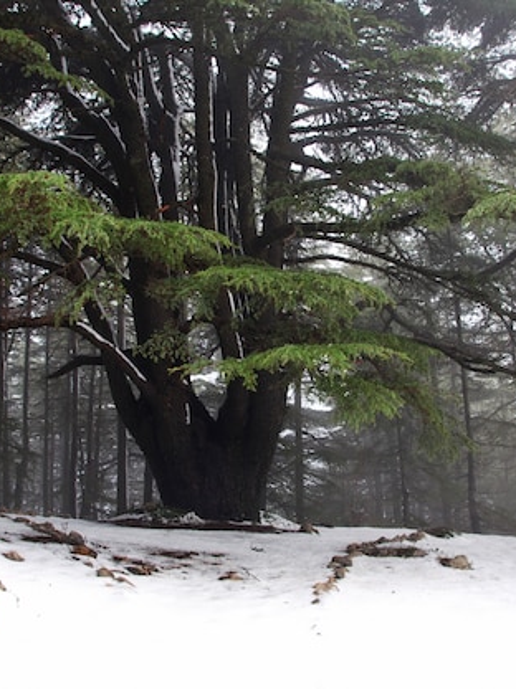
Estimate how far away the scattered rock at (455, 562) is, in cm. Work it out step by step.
Endpoints: (438, 562), (471, 562)
True span ≈ 31.5 cm
Apparent span = 471 - 438 = 33 px
Focal length ≈ 630 px
Distance from the camera = focal length * true span / apparent span = 630 * 31.5 / 33 = 601.4 cm
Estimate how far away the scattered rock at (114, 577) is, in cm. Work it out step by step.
Endpoints: (95, 572), (133, 583)
True span ≈ 28.7 cm
Apparent span = sqrt((133 - 95)^2 + (583 - 572)^2) = 40 px
Distance from the camera = focal length * true span / apparent span = 630 * 28.7 / 40 = 452.0 cm
